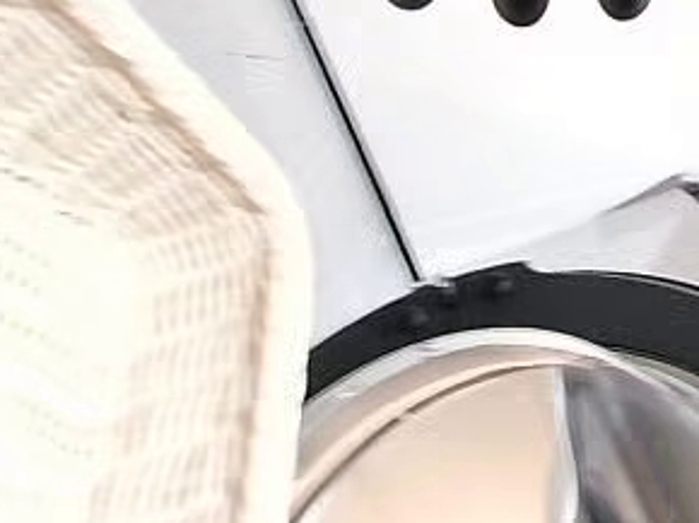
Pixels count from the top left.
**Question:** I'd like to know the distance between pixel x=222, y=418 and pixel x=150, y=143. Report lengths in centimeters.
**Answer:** 11.1 centimeters

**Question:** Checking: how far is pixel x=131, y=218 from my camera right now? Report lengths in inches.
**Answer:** 13.5 inches

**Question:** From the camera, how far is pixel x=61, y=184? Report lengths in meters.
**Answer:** 0.322 meters

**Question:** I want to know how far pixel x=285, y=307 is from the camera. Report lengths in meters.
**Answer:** 0.338 meters

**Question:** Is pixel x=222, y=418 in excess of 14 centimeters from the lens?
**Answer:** yep

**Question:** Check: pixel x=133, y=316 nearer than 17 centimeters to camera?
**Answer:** nope

